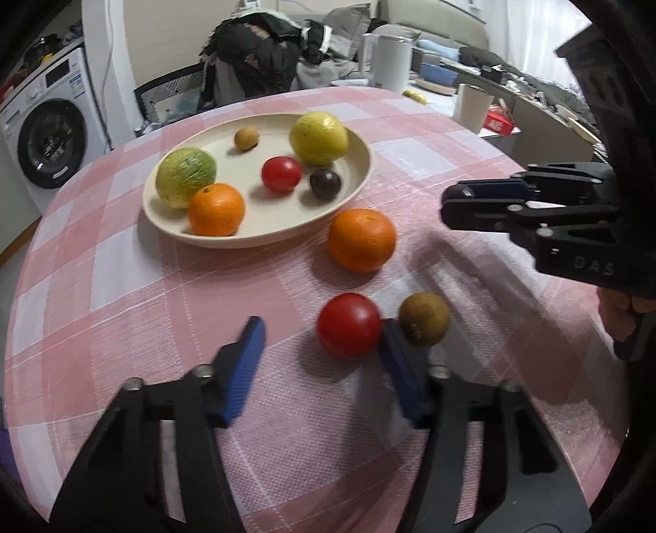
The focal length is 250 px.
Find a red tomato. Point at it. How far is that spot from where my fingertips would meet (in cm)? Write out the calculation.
Where the fingertips would meet: at (320, 322), depth ≈ 13.1 cm
Red tomato: at (349, 324), depth ≈ 10.4 cm
Forward = object depth - fingertip depth = 10.4 - 13.1 = -2.7 cm
Right of the fingertips ≈ 1.2 cm
Down from the fingertips ≈ -0.6 cm
Straight-line distance = sqrt(forward^2 + right^2 + down^2) = sqrt((-2.7)^2 + 1.2^2 + (-0.6)^2) = 3.0 cm
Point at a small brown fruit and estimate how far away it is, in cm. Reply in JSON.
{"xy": [424, 315], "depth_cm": 10.8}
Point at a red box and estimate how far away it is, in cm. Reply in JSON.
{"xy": [497, 123], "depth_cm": 56.0}
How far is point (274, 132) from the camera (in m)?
0.255
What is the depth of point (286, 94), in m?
0.391
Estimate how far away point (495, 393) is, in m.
0.060
